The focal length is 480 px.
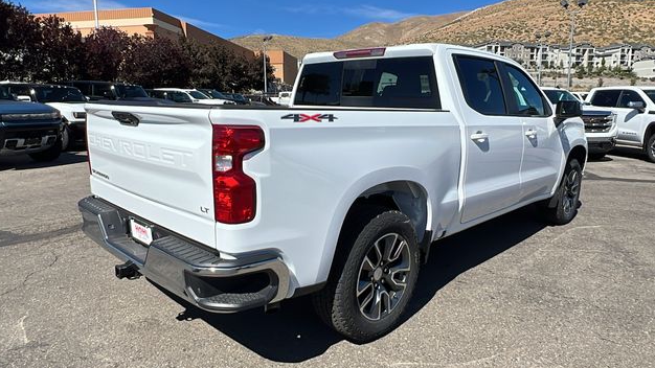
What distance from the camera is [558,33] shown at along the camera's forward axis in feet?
262

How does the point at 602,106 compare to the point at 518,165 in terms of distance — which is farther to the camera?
the point at 602,106

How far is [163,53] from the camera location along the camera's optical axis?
29949mm

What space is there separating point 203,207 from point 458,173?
202 centimetres

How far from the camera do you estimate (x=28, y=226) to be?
5.53m

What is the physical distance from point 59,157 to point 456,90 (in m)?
10.4

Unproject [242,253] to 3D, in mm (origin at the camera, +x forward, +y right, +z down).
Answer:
(2303, -414, 338)

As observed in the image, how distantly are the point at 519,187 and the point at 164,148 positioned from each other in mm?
3309

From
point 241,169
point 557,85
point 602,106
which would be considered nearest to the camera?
point 241,169

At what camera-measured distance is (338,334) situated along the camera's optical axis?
3.12 m

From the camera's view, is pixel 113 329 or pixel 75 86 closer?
pixel 113 329

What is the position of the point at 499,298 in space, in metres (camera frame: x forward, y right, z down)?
(3.75, 1.36, 0.90)

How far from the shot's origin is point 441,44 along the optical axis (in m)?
3.83

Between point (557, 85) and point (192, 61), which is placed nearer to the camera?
point (192, 61)

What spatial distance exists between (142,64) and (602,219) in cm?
2741

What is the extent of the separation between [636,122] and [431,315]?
38.7 feet

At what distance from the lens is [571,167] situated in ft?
18.9

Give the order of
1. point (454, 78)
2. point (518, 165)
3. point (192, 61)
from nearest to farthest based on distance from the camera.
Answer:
point (454, 78)
point (518, 165)
point (192, 61)

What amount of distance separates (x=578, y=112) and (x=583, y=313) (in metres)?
2.46

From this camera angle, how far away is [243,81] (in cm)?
4888

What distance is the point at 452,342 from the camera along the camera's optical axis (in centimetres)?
309

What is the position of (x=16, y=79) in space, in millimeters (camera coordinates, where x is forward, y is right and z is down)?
(18982, -12446, -4162)

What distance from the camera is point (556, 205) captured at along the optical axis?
221 inches
